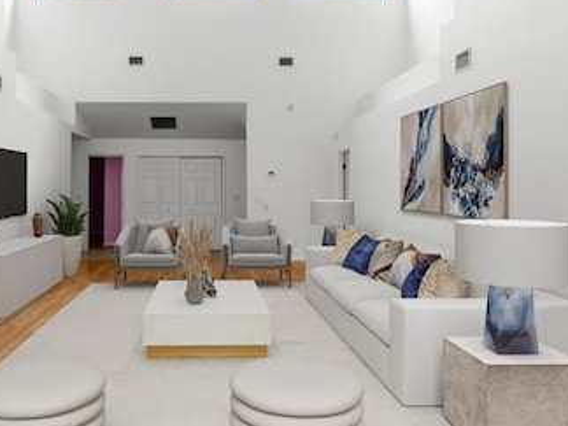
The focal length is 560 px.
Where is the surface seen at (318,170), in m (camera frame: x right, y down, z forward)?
(0.55, -0.75, 9.88)

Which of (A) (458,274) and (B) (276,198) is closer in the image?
(A) (458,274)

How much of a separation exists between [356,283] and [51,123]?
18.1ft

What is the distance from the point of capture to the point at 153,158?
11271mm

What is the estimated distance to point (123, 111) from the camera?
9.73 metres

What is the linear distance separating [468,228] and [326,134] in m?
7.04

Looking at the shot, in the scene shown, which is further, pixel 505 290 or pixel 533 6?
pixel 533 6

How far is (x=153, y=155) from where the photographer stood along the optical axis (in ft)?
36.9

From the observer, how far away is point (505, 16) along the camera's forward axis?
4.66 m

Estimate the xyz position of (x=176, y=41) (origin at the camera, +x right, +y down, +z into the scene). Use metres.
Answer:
(-1.85, -2.93, 9.21)

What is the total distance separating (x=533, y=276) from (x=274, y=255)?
16.2 ft

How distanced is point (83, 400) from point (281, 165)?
7.68 m

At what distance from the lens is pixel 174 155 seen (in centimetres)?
1132

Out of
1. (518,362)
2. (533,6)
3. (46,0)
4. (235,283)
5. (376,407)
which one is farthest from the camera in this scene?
(46,0)

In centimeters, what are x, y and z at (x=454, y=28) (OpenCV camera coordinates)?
(160, -177, 551)

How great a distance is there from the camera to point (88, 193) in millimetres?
11006

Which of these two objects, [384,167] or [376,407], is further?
[384,167]

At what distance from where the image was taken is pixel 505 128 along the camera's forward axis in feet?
15.3

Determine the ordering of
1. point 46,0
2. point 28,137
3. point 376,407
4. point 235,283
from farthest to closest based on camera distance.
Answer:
1. point 46,0
2. point 28,137
3. point 235,283
4. point 376,407

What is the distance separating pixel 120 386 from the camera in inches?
145

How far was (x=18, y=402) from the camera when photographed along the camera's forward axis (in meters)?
2.21

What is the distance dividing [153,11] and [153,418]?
24.9 ft

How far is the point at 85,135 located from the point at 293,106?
160 inches
